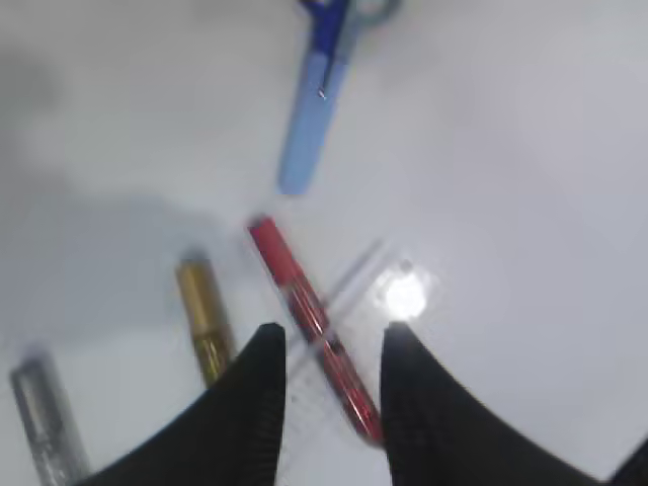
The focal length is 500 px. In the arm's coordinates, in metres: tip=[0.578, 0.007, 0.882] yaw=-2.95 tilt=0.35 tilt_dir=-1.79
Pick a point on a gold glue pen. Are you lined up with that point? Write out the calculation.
Gold glue pen: at (198, 289)
Spot straight below the gripper: (296, 283)
Gap right in the image ≈ -0.043 m
Gap up in the image ≈ -0.002 m
Image right, in the arm's axes = (cos(yaw), sin(yaw)) = (cos(-2.95), sin(-2.95)) = (-0.982, -0.190)
Image up, in the arm's axes = (-sin(yaw), cos(yaw)) = (0.190, -0.982)
Move = gap right × image right + gap up × image up = -0.043 × (-0.982, -0.190) + (-0.002) × (0.190, -0.982) = (0.042, 0.010) m
Goal = tip + move = (0.578, 0.007) + (0.042, 0.010) = (0.620, 0.017) m
Distance to move = √(0.042² + 0.010²) = 0.043 m
Lined up (within 0.02 m)? 0.043 ≥ 0.02, so no
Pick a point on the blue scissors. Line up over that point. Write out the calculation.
Blue scissors: at (340, 20)
Spot straight below the gripper: (296, 283)
Gap right in the image ≈ 0.021 m
Gap up in the image ≈ 0.122 m
Image right, in the arm's axes = (cos(yaw), sin(yaw)) = (cos(-2.95), sin(-2.95)) = (-0.982, -0.190)
Image up, in the arm's axes = (-sin(yaw), cos(yaw)) = (0.190, -0.982)
Move = gap right × image right + gap up × image up = 0.021 × (-0.982, -0.190) + 0.122 × (0.190, -0.982) = (0.003, -0.124) m
Goal = tip + move = (0.578, 0.007) + (0.003, -0.124) = (0.581, -0.117) m
Distance to move = √(0.003² + (-0.124)²) = 0.124 m
Lined up already (within 0.02 m)? 0.124 ≥ 0.02, so no
